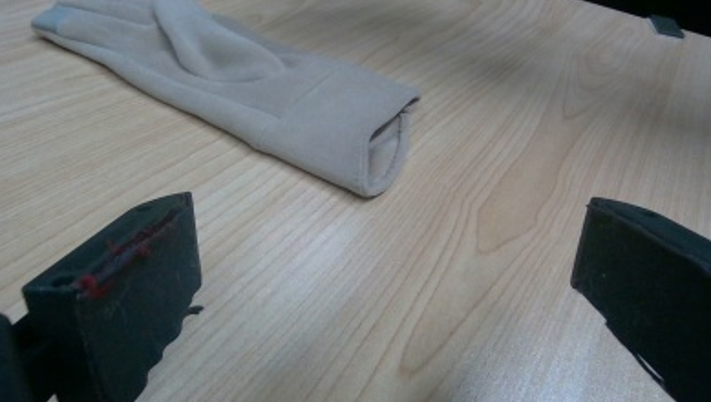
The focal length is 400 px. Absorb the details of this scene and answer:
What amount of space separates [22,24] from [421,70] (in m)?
0.259

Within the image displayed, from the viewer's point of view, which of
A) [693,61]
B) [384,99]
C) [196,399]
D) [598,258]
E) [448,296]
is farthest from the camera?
[693,61]

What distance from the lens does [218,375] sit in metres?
0.114

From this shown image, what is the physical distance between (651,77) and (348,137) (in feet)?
0.798

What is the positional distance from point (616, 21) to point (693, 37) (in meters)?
0.064

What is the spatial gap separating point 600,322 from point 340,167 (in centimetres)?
11.5

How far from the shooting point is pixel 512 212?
0.570ft

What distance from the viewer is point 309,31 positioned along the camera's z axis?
0.282m

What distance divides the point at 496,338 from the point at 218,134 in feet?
0.491

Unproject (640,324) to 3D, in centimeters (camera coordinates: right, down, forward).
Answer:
(5.2, 2.2, 7.3)

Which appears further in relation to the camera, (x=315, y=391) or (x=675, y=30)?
(x=675, y=30)

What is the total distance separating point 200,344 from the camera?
0.392 ft

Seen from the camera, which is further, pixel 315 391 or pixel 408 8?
pixel 408 8

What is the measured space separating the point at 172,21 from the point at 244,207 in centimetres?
14.5

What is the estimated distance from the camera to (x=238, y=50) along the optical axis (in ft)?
0.745

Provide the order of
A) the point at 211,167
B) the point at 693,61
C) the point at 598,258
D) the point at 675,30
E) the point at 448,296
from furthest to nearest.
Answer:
the point at 675,30 → the point at 693,61 → the point at 211,167 → the point at 448,296 → the point at 598,258

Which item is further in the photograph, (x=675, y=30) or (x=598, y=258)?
(x=675, y=30)

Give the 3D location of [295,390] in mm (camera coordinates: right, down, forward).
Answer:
(-17, 54, 113)

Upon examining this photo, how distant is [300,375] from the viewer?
0.116 meters

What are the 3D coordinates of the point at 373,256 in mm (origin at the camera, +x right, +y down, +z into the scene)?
(7, 21, 149)

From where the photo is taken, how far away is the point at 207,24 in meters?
0.234

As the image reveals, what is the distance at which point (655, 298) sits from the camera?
0.228 feet

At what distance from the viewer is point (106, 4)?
0.827 ft
